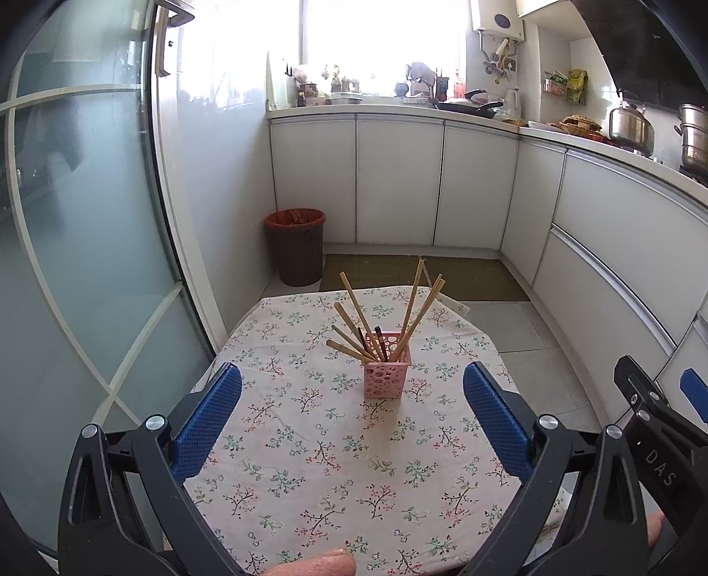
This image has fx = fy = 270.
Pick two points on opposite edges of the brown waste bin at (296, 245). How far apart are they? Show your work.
Real size ≈ 37.4 cm
Edges: (294, 208), (294, 287)
Apparent size = 287 - 208 = 79 px
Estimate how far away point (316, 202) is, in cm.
128.2
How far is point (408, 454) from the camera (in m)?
0.37
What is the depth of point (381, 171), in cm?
118.1
